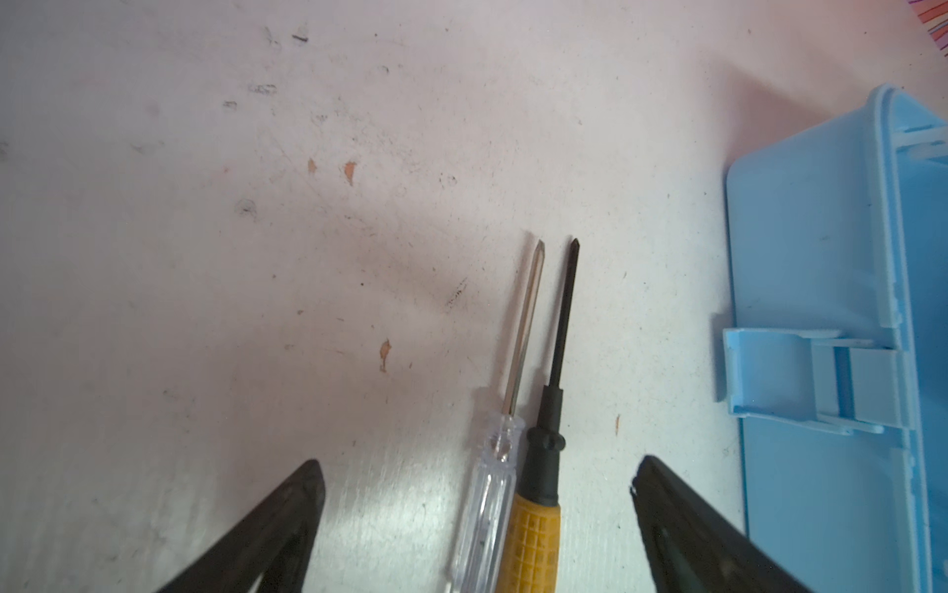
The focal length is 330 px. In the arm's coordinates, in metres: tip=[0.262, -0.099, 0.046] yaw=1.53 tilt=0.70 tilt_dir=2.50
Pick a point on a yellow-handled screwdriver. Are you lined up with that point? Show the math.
Yellow-handled screwdriver: pixel (531, 546)
Going straight down, the gripper lands at: (430, 441)
Offset right in the picture: about 0.035 m
Offset up in the picture: about -0.037 m
Picture right, in the arm's axes = (cos(yaw), sin(yaw)) = (cos(1.53), sin(1.53)) = (0.041, 0.999)
Picture up, in the arm's axes = (-sin(yaw), cos(yaw)) = (-0.999, 0.041)
Move = offset right * picture right + offset up * picture up = 0.035 * (0.041, 0.999) + (-0.037) * (-0.999, 0.041) = (0.038, 0.033) m
New position = tip + move = (0.262, -0.099) + (0.038, 0.033) = (0.300, -0.066) m
Distance to move = sqrt(0.038^2 + 0.033^2) = 0.050 m
Lined up (within 0.02 m)? 0.050 >= 0.02, so no
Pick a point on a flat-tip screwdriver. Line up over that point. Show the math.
Flat-tip screwdriver: pixel (482, 529)
Going straight down, the gripper lands at: (430, 441)
Offset right in the picture: about 0.019 m
Offset up in the picture: about -0.033 m
Picture right, in the arm's axes = (cos(yaw), sin(yaw)) = (cos(1.53), sin(1.53)) = (0.041, 0.999)
Picture up, in the arm's axes = (-sin(yaw), cos(yaw)) = (-0.999, 0.041)
Move = offset right * picture right + offset up * picture up = 0.019 * (0.041, 0.999) + (-0.033) * (-0.999, 0.041) = (0.034, 0.018) m
New position = tip + move = (0.262, -0.099) + (0.034, 0.018) = (0.296, -0.081) m
Distance to move = sqrt(0.034^2 + 0.018^2) = 0.038 m
Lined up before the move (within 0.02 m)? 0.038 >= 0.02, so no
